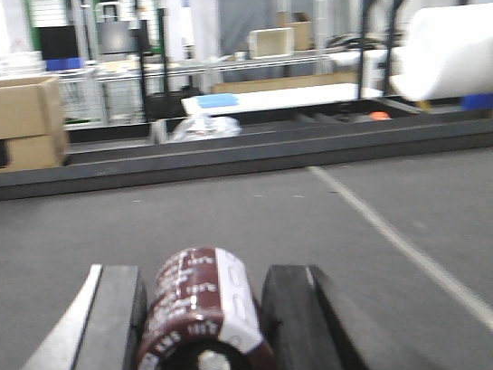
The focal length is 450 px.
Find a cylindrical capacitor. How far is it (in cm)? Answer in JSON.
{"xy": [204, 357], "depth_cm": 9.3}
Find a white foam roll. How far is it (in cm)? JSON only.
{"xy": [448, 54], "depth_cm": 150.8}
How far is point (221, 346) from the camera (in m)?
0.092
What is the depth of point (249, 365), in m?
0.092
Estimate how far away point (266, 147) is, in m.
1.176
